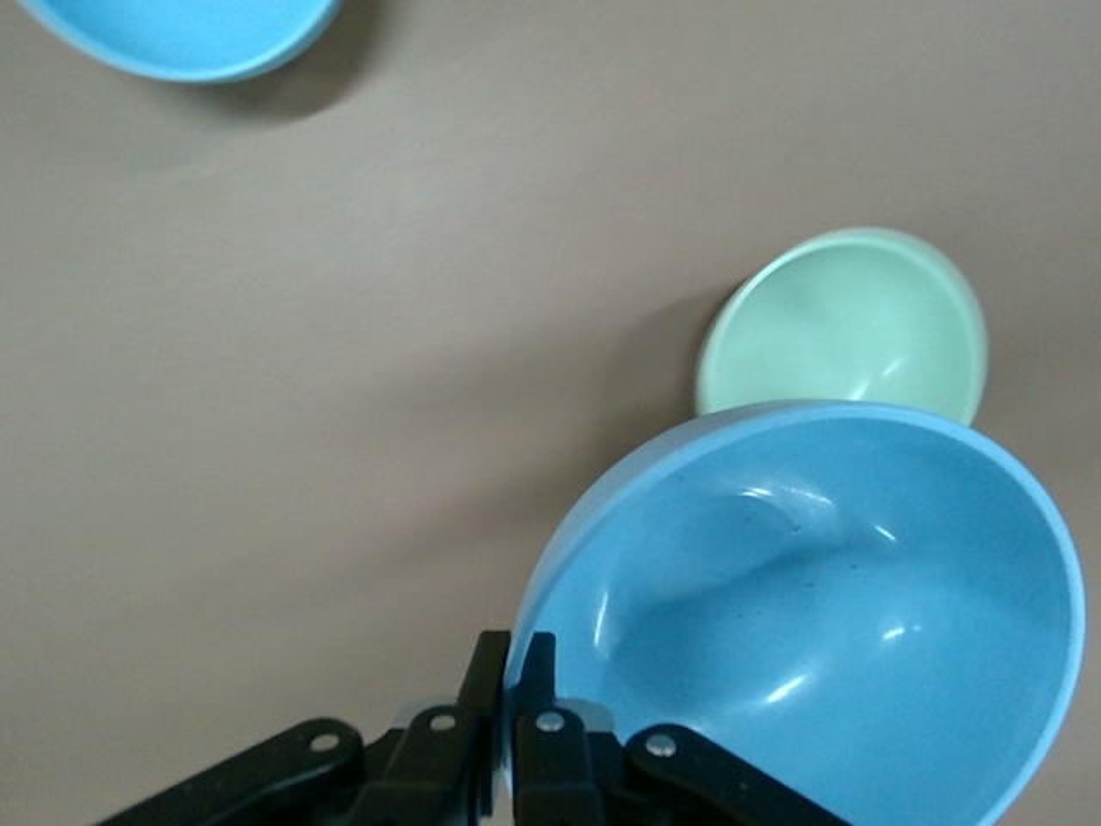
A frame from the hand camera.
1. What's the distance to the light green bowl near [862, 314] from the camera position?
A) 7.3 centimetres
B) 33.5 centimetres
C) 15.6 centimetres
B) 33.5 centimetres
